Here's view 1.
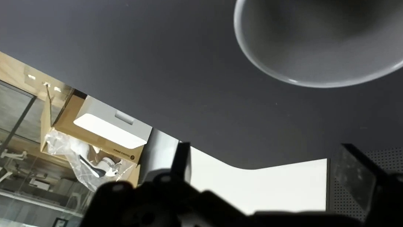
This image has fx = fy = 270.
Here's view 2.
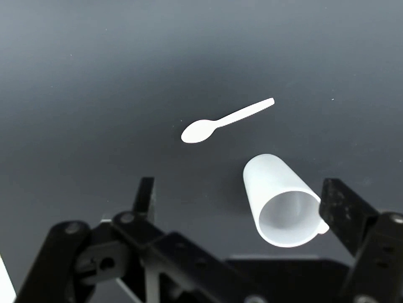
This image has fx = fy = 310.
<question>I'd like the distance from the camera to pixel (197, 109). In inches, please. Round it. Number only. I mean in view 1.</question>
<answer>19</answer>
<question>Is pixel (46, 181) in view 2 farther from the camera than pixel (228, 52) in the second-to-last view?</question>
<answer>Yep</answer>
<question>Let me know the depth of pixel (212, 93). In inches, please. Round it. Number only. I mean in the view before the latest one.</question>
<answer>17</answer>
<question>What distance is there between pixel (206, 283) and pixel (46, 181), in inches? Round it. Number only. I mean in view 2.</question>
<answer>19</answer>
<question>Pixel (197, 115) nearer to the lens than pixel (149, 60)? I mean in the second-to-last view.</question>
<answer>Nope</answer>
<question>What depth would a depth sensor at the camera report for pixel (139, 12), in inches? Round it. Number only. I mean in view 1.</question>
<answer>12</answer>
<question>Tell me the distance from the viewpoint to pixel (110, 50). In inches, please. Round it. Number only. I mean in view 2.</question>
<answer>17</answer>
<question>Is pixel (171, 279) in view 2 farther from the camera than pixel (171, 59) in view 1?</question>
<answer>Nope</answer>
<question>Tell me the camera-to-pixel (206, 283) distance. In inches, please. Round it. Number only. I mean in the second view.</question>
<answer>3</answer>
